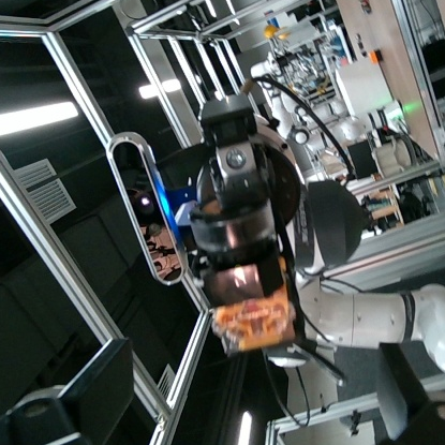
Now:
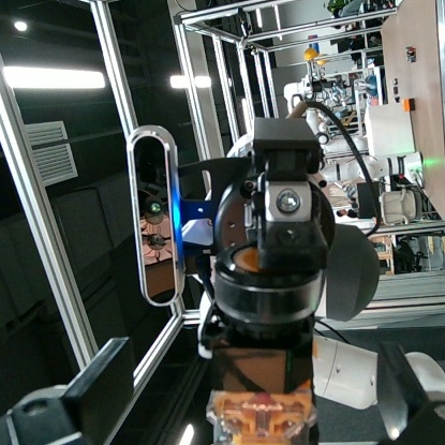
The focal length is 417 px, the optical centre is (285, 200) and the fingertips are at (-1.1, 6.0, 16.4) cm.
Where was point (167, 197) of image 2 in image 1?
[153, 191]
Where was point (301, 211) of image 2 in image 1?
[248, 163]
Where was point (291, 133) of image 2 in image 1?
[229, 107]
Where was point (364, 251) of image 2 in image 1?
[343, 198]
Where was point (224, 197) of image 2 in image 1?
[199, 177]
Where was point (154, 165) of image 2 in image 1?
[138, 169]
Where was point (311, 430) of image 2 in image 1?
[294, 323]
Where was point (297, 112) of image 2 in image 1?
[245, 89]
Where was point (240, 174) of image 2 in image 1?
[208, 156]
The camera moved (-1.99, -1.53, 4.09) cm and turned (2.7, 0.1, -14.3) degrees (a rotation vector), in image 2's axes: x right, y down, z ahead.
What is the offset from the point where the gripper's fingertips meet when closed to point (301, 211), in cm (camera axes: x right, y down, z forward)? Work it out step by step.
In image 1: (248, 163)
Lens distortion: small
Corrected for the turn = (248, 163) rotated by (-2.7, -0.1, 14.3) degrees = (255, 174)
Disparity in x = 255 - 301 = -46 px
Pixels from centre = 255 - 285 = -30 px
Depth = (focal length * move right - pixels from centre * move ahead) / disparity = (417 * (-1.99) - (-30) * 4.09) / (-46) = (-829.83 - (-122.7)) / (-46) = -707.13 / (-46) = 15.4 cm
Right of the camera = (x - centre x) * depth / focal length = (301 - 285) * 15.4 / 417 = 0.6 cm
Down from the camera = (y - centre y) * depth / focal length = (211 - 200) * 15.4 / 417 = 0.4 cm
From the fingertips = (right, down, depth) - fingertips = (0.6, 0.4, 15.4) - (-1.1, 6.0, 16.4) = (1.7, -5.6, -1.0) cm
Is that point where the fingertips would close? no
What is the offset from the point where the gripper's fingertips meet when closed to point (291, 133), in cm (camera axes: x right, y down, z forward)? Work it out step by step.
In image 1: (229, 107)
Lens distortion: small
Corrected for the turn = (229, 107) rotated by (-2.7, -0.1, 14.3) degrees = (251, 116)
Disparity in x = 251 - 291 = -40 px
Pixels from centre = 251 - 285 = -34 px
Depth = (focal length * move right - pixels from centre * move ahead) / disparity = (417 * (-1.99) - (-34) * 4.09) / (-40) = (-829.83 - (-139.06)) / (-40) = -690.77 / (-40) = 17.3 cm
Right of the camera = (x - centre x) * depth / focal length = (291 - 285) * 17.3 / 417 = 0.2 cm
Down from the camera = (y - centre y) * depth / focal length = (133 - 200) * 17.3 / 417 = -2.8 cm
From the fingertips = (right, down, depth) - fingertips = (0.2, -2.8, 17.3) - (-1.1, 6.0, 16.4) = (1.3, -8.8, 0.9) cm
Is that point where the fingertips would close? no
